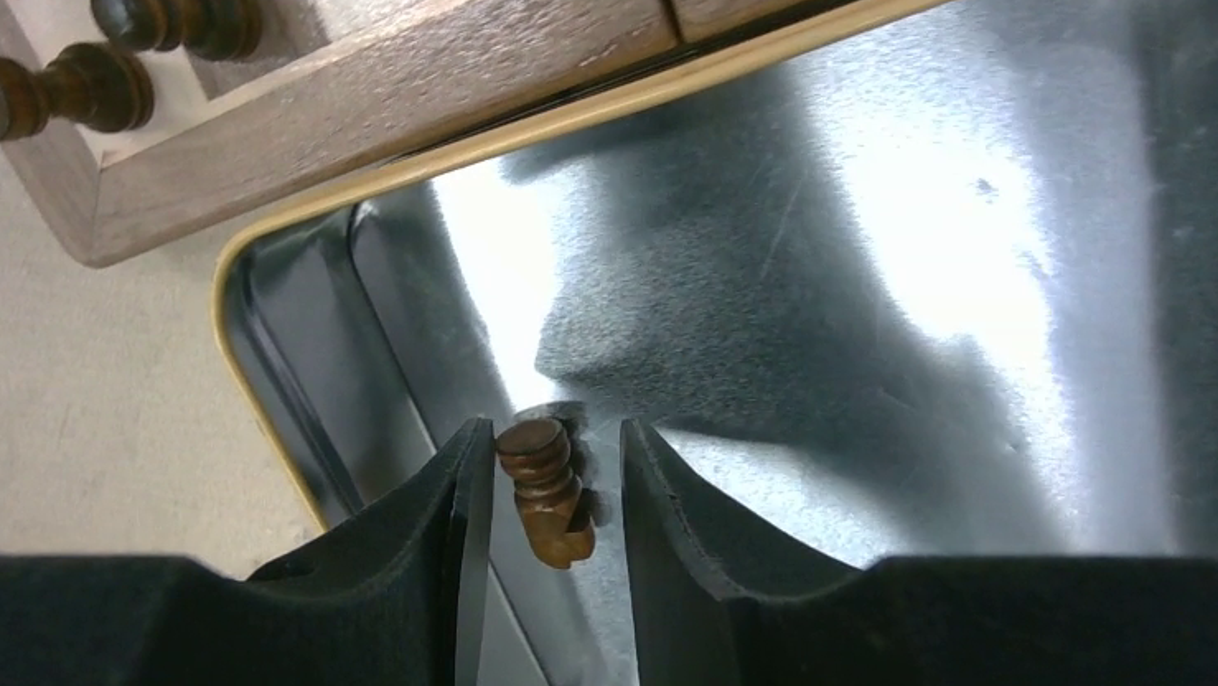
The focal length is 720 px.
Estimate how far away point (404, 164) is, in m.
0.106
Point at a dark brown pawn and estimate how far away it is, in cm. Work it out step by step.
Position in the image: (193, 10)
Edges: (93, 14), (259, 14)
Span in pixels = 259 − 93 = 166 px
True span ≈ 2.7 cm
Depth = focal length × true span ÷ span in pixels = 720 × 2.7 ÷ 166 = 11.7 cm
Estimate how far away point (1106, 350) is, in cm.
14.2
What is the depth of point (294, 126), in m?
0.137
